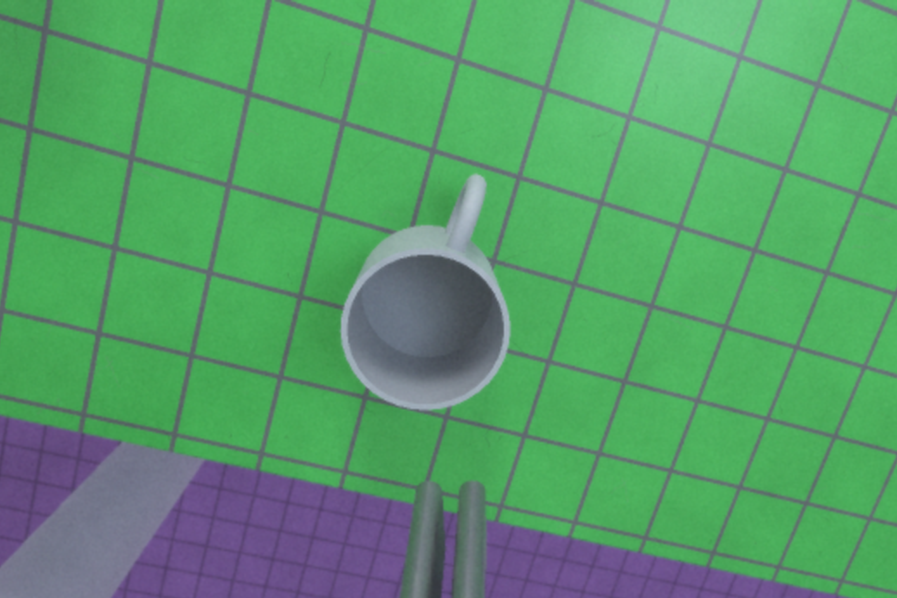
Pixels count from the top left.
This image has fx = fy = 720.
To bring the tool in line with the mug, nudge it left.
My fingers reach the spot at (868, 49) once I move 22.2 cm right, 3.0 cm up and 33.4 cm forward.
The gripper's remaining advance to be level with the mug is 26.9 cm.
